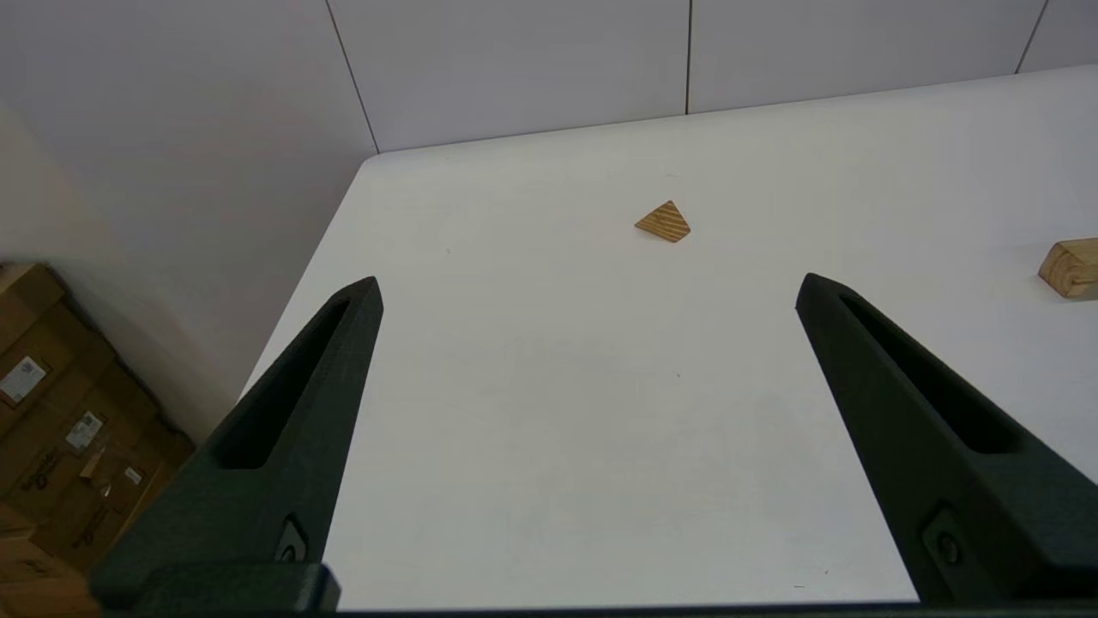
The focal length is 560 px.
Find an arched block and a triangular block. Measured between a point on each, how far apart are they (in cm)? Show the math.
Arched block: at (1071, 268), depth ≈ 37.6 cm
Triangular block: at (664, 221), depth ≈ 51.6 cm
Offset in the image plane ≈ 25.9 cm
Depth offset = 51.6 - 37.6 = 14.0 cm
Distance = √(offset in the image plane² + depth offset²) = √(25.9² + 14.0²) = 29.4 cm
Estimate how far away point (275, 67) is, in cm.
64.8
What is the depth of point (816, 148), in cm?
59.5
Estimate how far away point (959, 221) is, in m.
0.47
